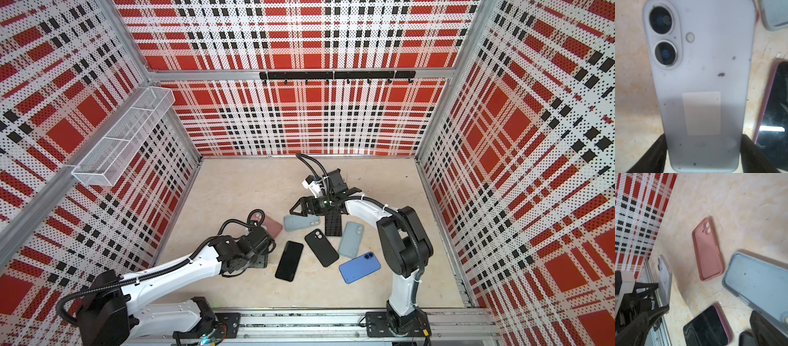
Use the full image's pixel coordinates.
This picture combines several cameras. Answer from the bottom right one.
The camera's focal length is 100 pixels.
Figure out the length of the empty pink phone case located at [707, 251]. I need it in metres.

0.158 metres

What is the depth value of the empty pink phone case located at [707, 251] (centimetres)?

26.9 centimetres

